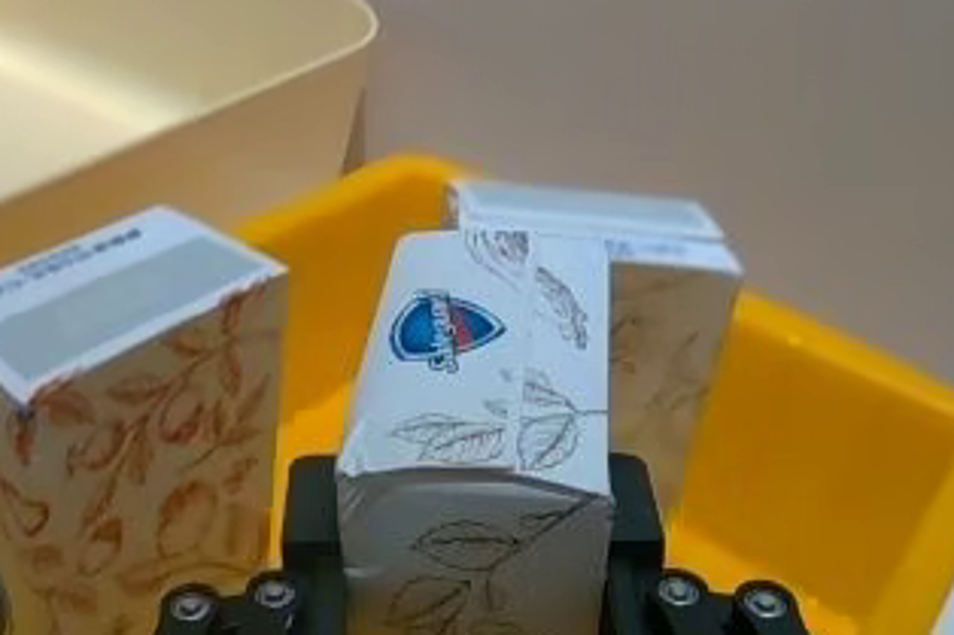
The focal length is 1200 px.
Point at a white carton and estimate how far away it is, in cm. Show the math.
Location: (475, 508)
Edges: (338, 491), (606, 488)
Apparent size = sqrt((606 - 338)^2 + (491 - 488)^2) = 268 px
True size ≈ 3.3 cm
Depth = focal length * true size / apparent size = 1200 * 3.3 / 268 = 14.8 cm
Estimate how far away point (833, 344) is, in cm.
29.1
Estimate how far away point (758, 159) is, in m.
0.38
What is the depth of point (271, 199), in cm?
39.3
